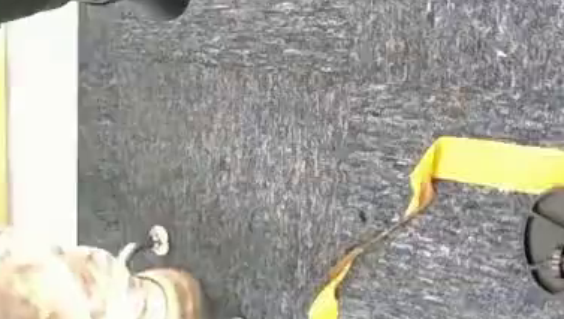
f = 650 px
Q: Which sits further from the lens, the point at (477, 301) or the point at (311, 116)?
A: The point at (311, 116), I'd say.
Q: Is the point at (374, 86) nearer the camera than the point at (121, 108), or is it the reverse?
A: The point at (374, 86) is in front.
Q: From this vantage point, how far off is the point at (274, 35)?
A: Its depth is about 0.767 meters.
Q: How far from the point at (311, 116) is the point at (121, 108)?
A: Roughly 0.354 meters.
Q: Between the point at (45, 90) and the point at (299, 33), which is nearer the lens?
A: The point at (299, 33).
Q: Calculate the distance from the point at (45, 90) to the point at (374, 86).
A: Estimated: 0.604 meters.
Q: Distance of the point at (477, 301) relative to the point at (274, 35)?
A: Estimated: 0.369 meters.
